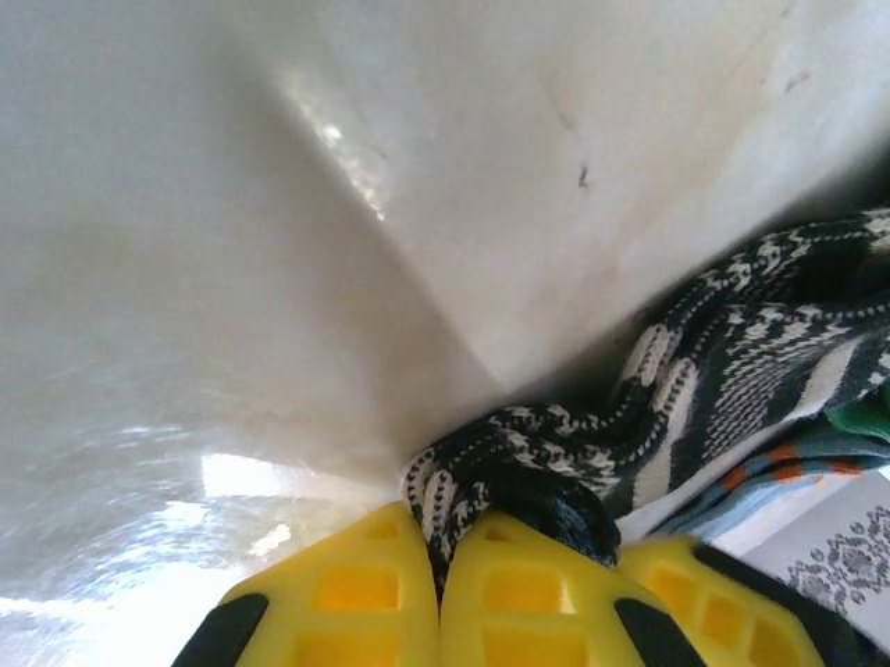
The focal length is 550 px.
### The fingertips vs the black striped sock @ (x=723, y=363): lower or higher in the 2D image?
In the 2D image, the fingertips appear lower than the black striped sock @ (x=723, y=363).

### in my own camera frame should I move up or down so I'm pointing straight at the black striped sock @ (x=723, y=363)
Up.

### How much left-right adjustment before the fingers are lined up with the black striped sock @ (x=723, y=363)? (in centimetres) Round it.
5 centimeters right.

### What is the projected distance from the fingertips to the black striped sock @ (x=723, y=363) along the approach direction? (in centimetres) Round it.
1 centimeter.

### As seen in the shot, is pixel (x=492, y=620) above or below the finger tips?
Pixel (x=492, y=620) appears below the finger tips in the shot.

